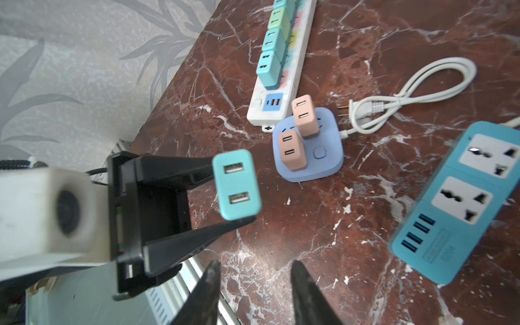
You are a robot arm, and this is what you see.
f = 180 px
If you convert top-origin pixel y to y-up coordinates using y' = height - y, which has the smaller y', the blue strip at (x=450, y=225) or the light-blue square socket block at (x=324, y=158)?
A. the blue strip
B. the light-blue square socket block
Answer: A
If the blue strip at (x=450, y=225) and the light-blue square socket block at (x=324, y=158) exchange spots in this image, where does the blue strip at (x=450, y=225) sit relative to the light-blue square socket block at (x=324, y=158), left or right?
A. left
B. right
Answer: A
After rotating the image 180 degrees, would the light-blue square socket block at (x=324, y=158) be shown lower than the blue strip at (x=450, y=225)?
A. no
B. yes
Answer: B
Which way, rightward or leftward in the camera's view, must the blue strip at (x=450, y=225) be slid to knock into the light-blue square socket block at (x=324, y=158)?
A. rightward
B. leftward
Answer: B
